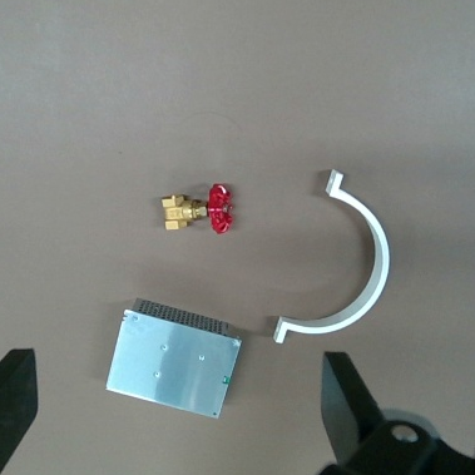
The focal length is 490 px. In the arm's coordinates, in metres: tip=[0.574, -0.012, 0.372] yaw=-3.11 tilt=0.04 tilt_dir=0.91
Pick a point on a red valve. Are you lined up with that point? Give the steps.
Red valve: pixel (221, 207)
Spot straight below the gripper: (208, 216)
Gap right in the image ≈ 0.013 m
Gap up in the image ≈ 0.009 m
Image right, in the arm's axes = (cos(yaw), sin(yaw)) = (cos(-3.11), sin(-3.11)) = (-1.000, -0.032)
Image up, in the arm's axes = (-sin(yaw), cos(yaw)) = (0.032, -1.000)
Move = gap right · image right + gap up · image up = 0.013 · (-1.000, -0.032) + 0.009 · (0.032, -1.000) = (-0.013, -0.009) m
New position = tip + move = (0.574, -0.012) + (-0.013, -0.009) = (0.561, -0.021) m
Distance to move = √((-0.013)² + (-0.009)²) = 0.016 m
Lined up (within 0.02 m)? 0.016 < 0.02, so yes
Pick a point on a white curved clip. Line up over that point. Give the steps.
White curved clip: pixel (349, 315)
Spot straight below the gripper: (208, 216)
Gap right in the image ≈ 0.152 m
Gap up in the image ≈ -0.117 m
Image right, in the arm's axes = (cos(yaw), sin(yaw)) = (cos(-3.11), sin(-3.11)) = (-1.000, -0.032)
Image up, in the arm's axes = (-sin(yaw), cos(yaw)) = (0.032, -1.000)
Move = gap right · image right + gap up · image up = 0.152 · (-1.000, -0.032) + (-0.117) · (0.032, -1.000) = (-0.156, 0.112) m
New position = tip + move = (0.574, -0.012) + (-0.156, 0.112) = (0.418, 0.100) m
Distance to move = √((-0.156)² + 0.112²) = 0.192 m
Lined up already (within 0.02 m)? 0.192 ≥ 0.02, so no
